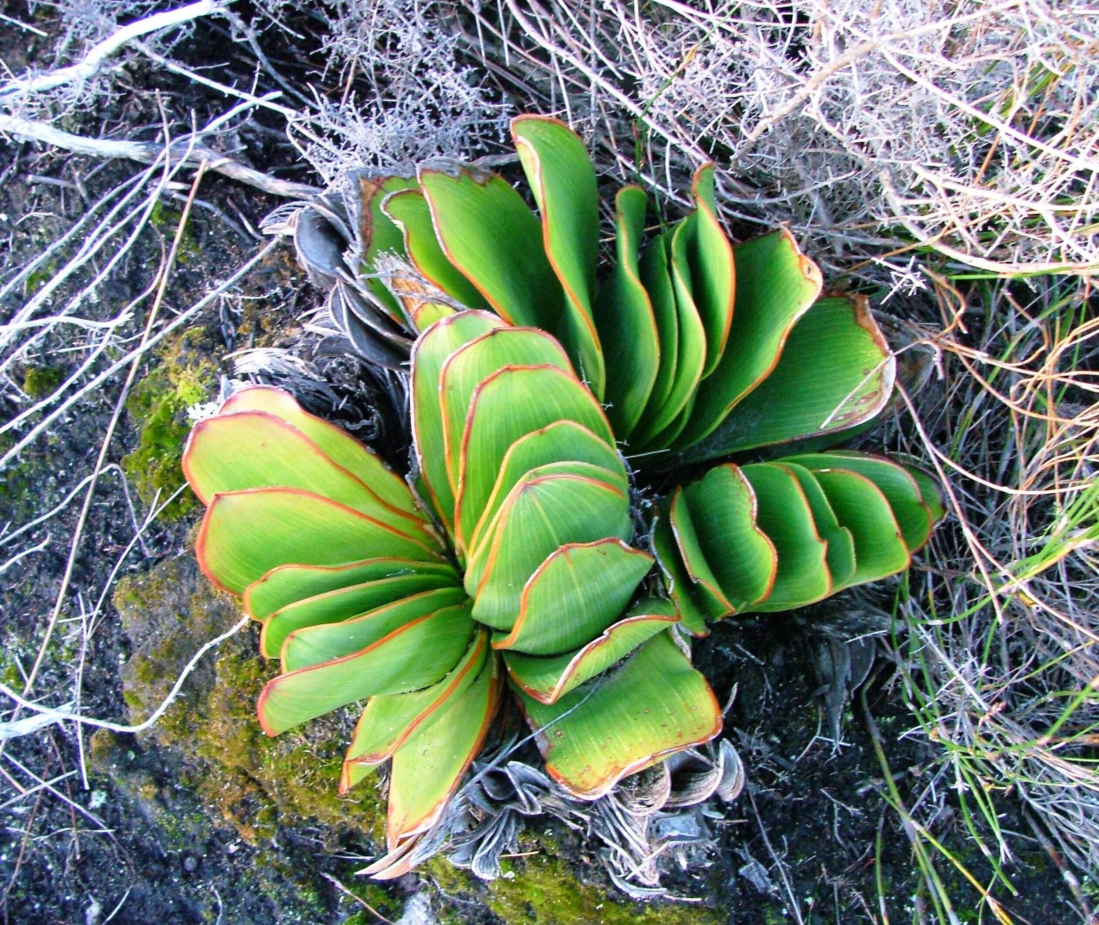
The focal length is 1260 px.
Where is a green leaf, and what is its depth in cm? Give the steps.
Position in the image: (566, 230)
Opposite edges: (546, 118), (597, 397)
Span in the image = sqrt((597 - 546)^2 + (397 - 118)^2) = 284 px
Actual span ≈ 15.2 cm
Depth = focal length * actual span / span in the image = 1260 * 15.2 / 284 = 67.4 cm
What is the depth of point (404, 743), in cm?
64.6
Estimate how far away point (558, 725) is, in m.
0.67
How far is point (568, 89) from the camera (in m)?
0.84
